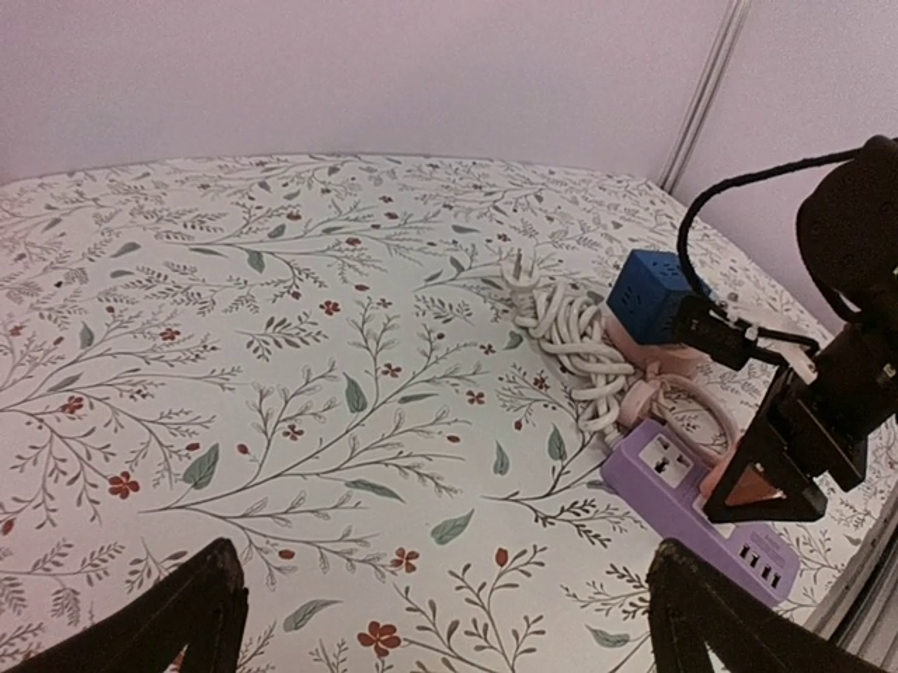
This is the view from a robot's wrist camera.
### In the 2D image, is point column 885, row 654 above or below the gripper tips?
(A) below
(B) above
A

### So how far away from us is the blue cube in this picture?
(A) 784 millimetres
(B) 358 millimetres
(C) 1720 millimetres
B

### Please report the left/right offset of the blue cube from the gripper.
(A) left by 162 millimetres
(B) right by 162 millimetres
B

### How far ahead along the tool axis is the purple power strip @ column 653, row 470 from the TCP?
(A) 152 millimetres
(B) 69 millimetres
A

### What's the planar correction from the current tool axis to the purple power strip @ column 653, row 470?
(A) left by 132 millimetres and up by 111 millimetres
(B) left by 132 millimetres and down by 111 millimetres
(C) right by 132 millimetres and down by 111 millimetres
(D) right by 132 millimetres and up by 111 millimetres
C

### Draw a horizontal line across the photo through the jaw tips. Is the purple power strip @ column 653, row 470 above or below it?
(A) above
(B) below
A

